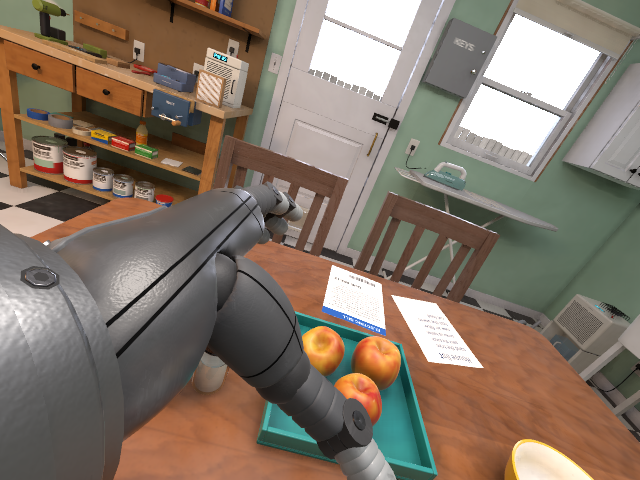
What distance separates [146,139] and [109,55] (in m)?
0.675

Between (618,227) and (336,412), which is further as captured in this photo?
(618,227)

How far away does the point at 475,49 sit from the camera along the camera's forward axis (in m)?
1.805

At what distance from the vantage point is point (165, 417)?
331 mm

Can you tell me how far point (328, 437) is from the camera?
0.091 metres

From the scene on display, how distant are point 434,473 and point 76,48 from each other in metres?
2.334

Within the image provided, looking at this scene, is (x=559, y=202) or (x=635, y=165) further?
(x=559, y=202)

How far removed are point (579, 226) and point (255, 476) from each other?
3008 millimetres

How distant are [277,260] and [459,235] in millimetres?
675

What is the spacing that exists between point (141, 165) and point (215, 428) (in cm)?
249.1

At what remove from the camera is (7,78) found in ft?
5.126

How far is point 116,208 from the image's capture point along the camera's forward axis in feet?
2.160

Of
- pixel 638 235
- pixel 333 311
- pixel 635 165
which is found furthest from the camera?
pixel 638 235

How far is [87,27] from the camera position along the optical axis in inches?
74.88

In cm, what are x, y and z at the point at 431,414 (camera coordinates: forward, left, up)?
(46.0, -17.6, -27.6)

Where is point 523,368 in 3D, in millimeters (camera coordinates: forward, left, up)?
(654, -458, -289)

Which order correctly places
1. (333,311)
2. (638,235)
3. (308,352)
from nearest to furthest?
(308,352) < (333,311) < (638,235)

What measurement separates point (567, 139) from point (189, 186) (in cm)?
286.3

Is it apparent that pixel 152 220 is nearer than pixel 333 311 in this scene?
Yes

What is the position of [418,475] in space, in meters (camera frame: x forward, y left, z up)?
(0.351, -0.119, -0.284)

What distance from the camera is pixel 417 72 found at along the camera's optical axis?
193.7 centimetres

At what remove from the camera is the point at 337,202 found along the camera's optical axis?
95.4cm

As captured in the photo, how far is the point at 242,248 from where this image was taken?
9.4cm
